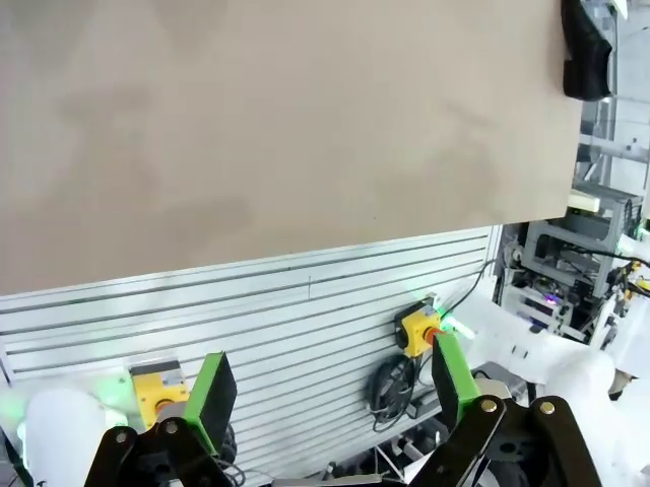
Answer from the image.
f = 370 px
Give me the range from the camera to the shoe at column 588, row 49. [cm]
49.9 cm.
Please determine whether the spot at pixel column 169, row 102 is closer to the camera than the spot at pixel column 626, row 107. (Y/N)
Y.
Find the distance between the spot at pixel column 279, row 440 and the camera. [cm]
66.2 cm.
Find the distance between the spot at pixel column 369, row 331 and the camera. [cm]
68.7 cm.
